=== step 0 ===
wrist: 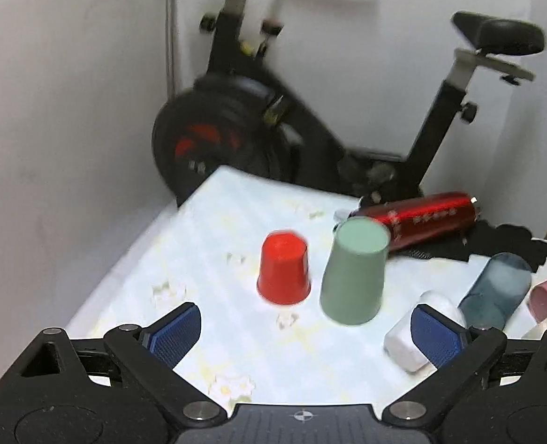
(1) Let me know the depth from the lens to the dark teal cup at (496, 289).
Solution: It's roughly 0.308 m from the lens.
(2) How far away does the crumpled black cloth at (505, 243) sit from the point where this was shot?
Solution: Roughly 0.437 m.
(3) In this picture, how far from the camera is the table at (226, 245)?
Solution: It's 0.456 m away.
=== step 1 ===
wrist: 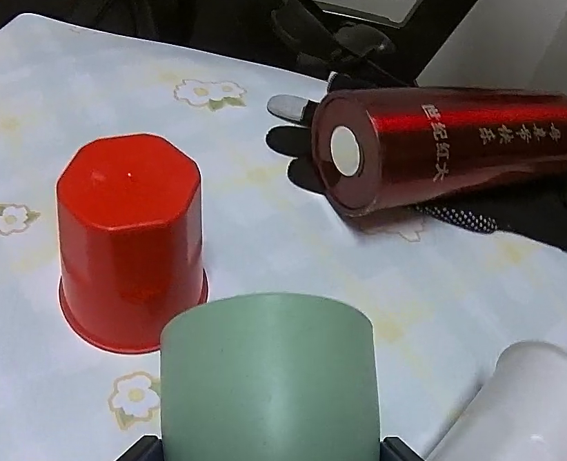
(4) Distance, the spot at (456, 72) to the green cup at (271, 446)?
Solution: My estimate is 0.986 m.
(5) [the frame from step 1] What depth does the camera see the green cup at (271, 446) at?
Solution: Maybe 0.111 m.
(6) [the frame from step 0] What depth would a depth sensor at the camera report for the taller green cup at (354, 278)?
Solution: It's 0.321 m away.
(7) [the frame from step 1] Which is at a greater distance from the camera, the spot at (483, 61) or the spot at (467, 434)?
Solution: Looks like the spot at (483, 61).
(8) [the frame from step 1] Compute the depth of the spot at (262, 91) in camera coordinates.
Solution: Approximately 0.319 m.
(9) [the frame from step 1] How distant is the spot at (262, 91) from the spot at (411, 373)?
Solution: Best guess: 0.198 m.
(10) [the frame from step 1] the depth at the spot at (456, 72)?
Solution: It's about 0.955 m away.
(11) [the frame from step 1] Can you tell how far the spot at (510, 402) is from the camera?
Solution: Its depth is about 0.155 m.
